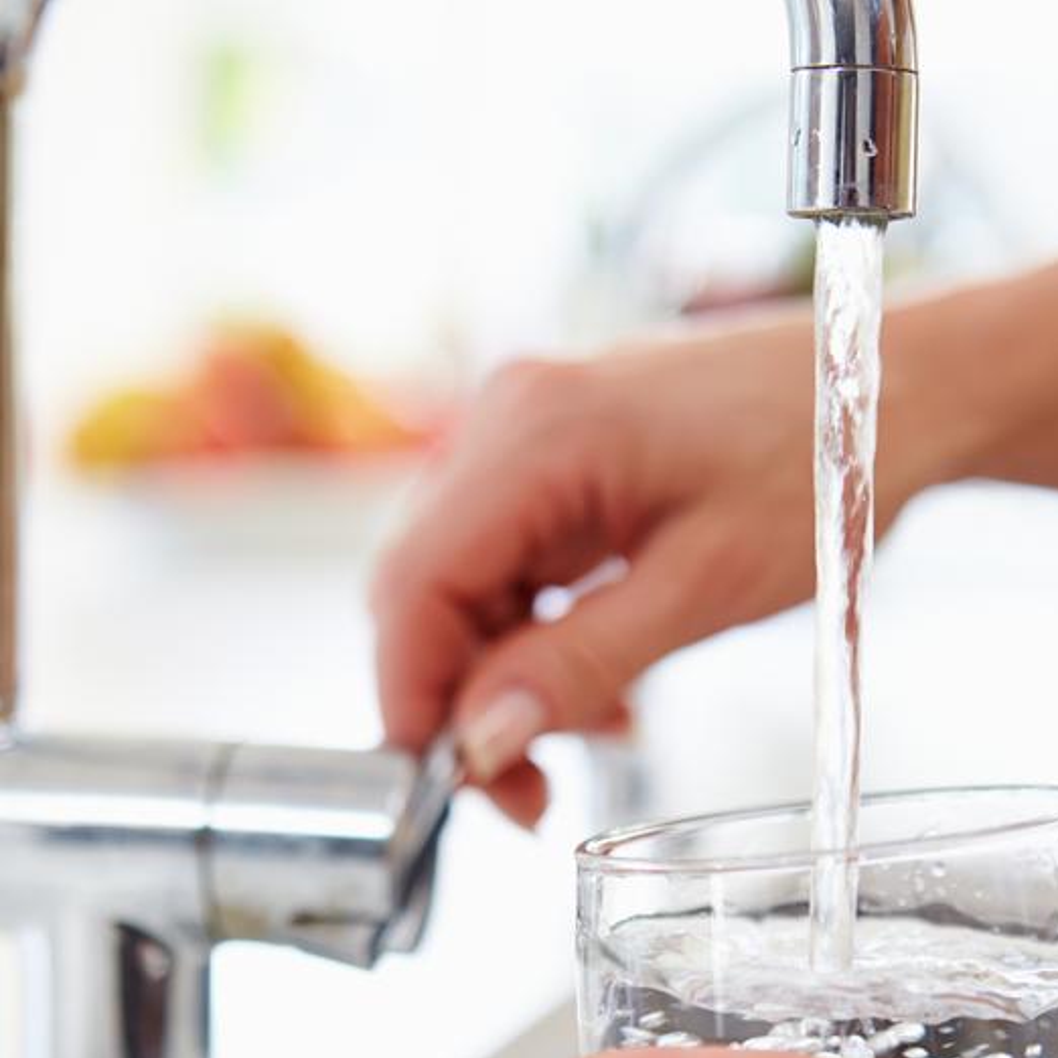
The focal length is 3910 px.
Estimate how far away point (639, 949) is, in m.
0.573
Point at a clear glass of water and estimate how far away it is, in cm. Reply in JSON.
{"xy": [907, 988], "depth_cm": 56.2}
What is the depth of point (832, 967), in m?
0.566
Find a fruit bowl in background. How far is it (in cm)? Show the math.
Pixel: (258, 448)
Edges: (63, 448), (444, 444)
Apparent size = sqrt((444 - 63)^2 + (448 - 444)^2) = 381 px
True size: about 25.5 cm
Distance from the camera = focal length * true size / apparent size = 3910 * 25.5 / 381 = 261.7 cm
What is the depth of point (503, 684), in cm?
84.5
